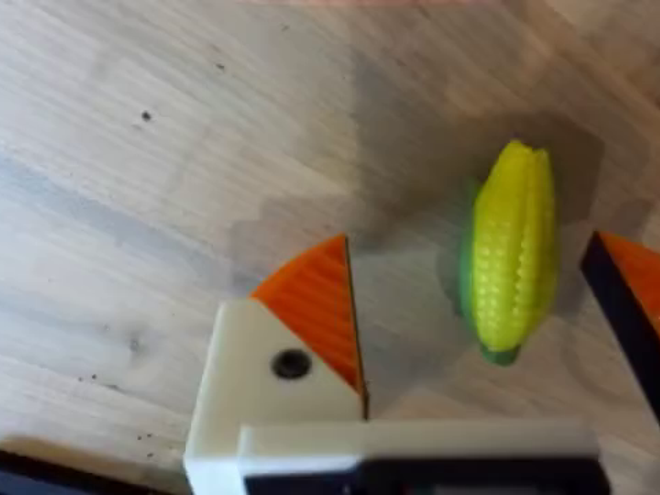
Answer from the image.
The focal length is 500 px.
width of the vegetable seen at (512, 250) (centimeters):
3.7
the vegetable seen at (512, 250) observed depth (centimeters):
18.5
